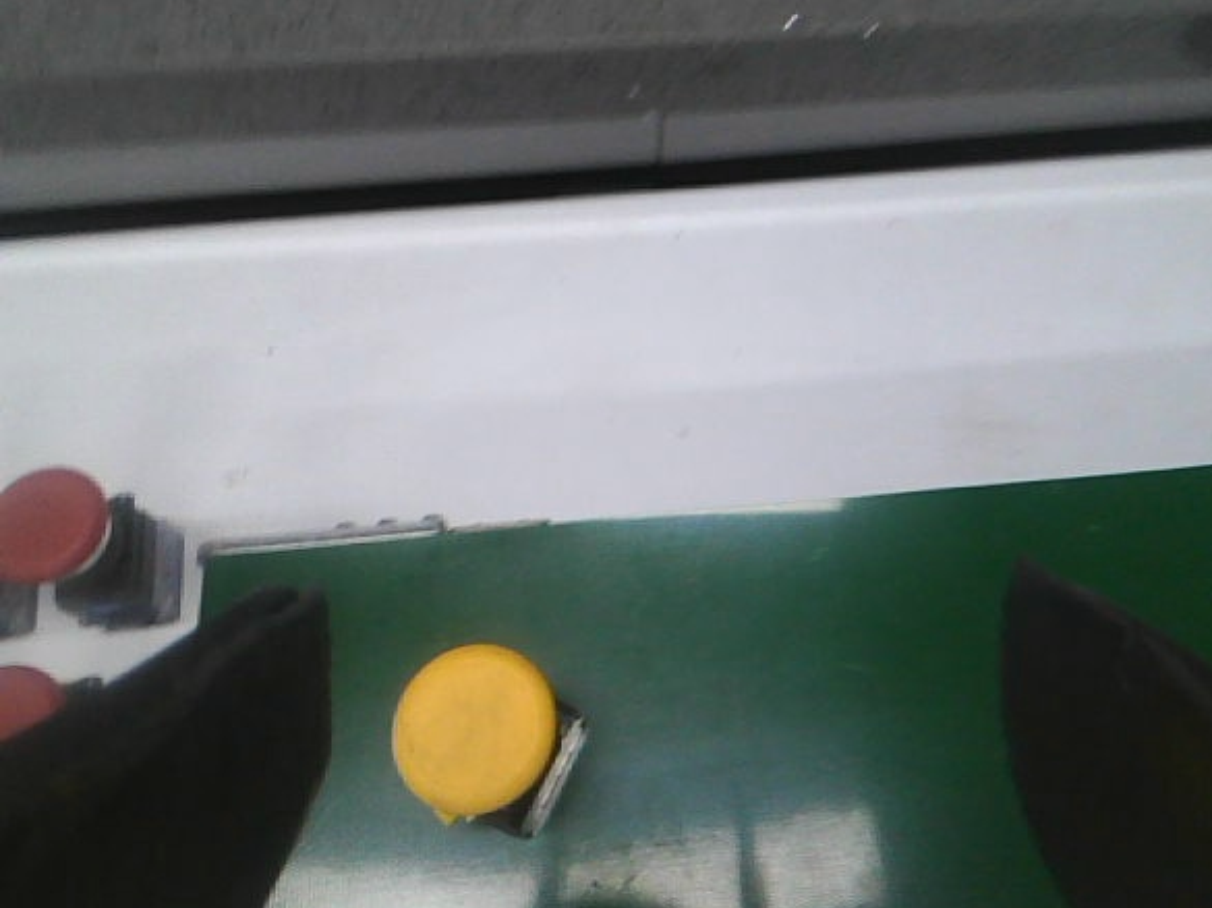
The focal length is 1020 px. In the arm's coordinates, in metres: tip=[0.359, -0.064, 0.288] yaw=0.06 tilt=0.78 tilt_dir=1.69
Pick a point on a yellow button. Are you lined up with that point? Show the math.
Yellow button: pixel (477, 712)
Where the gripper would land if lowered vertically: (679, 818)
Error right in the image ≈ -0.047 m
Error up in the image ≈ 0.019 m
Image right, in the arm's axes = (cos(yaw), sin(yaw)) = (cos(0.06), sin(0.06)) = (0.998, 0.060)
Image up, in the arm's axes = (-sin(yaw), cos(yaw)) = (-0.060, 0.998)
Move = error right × image right + error up × image up = -0.047 × (0.998, 0.060) + 0.019 × (-0.060, 0.998) = (-0.048, 0.016) m
New position = tip + move = (0.359, -0.064) + (-0.048, 0.016) = (0.311, -0.048) m
Distance to move = √((-0.048)² + 0.016²) = 0.051 m
Lined up (within 0.02 m)? 0.051 ≥ 0.02, so no
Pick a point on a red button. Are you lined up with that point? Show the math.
Red button: pixel (52, 508)
Where the gripper would land if lowered vertically: (679, 818)
Error right in the image ≈ -0.200 m
Error up in the image ≈ 0.088 m
Image right, in the arm's axes = (cos(yaw), sin(yaw)) = (cos(0.06), sin(0.06)) = (0.998, 0.060)
Image up, in the arm's axes = (-sin(yaw), cos(yaw)) = (-0.060, 0.998)
Move = error right × image right + error up × image up = -0.200 × (0.998, 0.060) + 0.088 × (-0.060, 0.998) = (-0.205, 0.076) m
New position = tip + move = (0.359, -0.064) + (-0.205, 0.076) = (0.154, 0.012) m
Distance to move = √((-0.205)² + 0.076²) = 0.219 m
Lined up (within 0.02 m)? 0.219 ≥ 0.02, so no
